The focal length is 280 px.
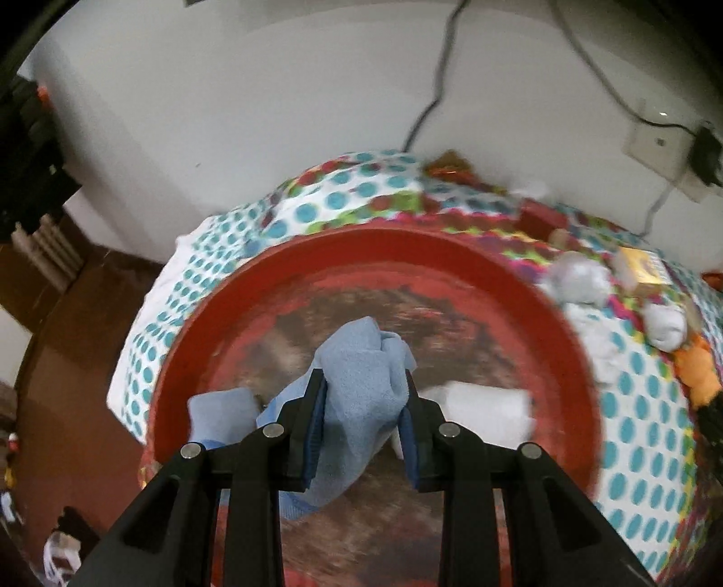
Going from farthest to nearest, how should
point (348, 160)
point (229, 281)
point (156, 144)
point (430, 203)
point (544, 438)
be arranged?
point (156, 144)
point (348, 160)
point (430, 203)
point (229, 281)
point (544, 438)

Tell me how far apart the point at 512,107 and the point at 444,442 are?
34.4 cm

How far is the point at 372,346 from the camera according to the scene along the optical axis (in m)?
0.122

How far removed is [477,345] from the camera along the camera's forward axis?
0.203m

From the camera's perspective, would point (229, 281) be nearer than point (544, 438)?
No

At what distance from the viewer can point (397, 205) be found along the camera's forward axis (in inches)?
10.85

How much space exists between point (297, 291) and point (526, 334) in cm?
20.2

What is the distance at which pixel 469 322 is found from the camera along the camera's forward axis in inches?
8.46

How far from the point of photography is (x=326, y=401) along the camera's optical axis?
103 millimetres

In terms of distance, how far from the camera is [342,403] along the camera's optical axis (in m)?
0.098

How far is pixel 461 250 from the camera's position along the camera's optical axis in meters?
0.215

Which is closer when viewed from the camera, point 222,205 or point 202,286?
point 202,286

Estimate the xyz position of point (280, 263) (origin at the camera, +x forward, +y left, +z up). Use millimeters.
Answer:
(233, 69, 38)

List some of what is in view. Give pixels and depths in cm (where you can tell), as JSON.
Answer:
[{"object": "light blue sock", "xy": [362, 361]}, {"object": "white sock", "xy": [484, 407], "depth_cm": 13.5}, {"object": "round red tray", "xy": [497, 279], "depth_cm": 20.7}]

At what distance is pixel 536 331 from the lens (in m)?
0.189

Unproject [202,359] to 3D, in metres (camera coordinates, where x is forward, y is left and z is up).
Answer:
(0.207, 0.134, -0.045)

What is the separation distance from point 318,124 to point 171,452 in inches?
16.74

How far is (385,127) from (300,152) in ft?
0.493
